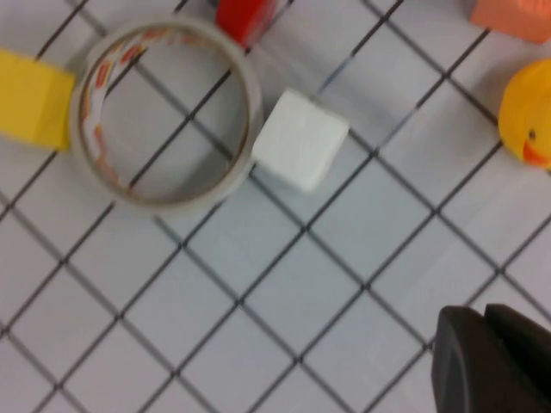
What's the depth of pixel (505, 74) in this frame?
Around 246 millimeters.

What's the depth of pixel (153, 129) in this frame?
Around 261 millimeters.

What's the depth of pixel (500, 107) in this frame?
Around 241 millimeters.

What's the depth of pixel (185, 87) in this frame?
Around 259 millimeters.

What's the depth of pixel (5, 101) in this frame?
Around 237 millimeters.

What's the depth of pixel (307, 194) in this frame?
Around 257 millimeters.

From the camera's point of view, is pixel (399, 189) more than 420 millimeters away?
No.

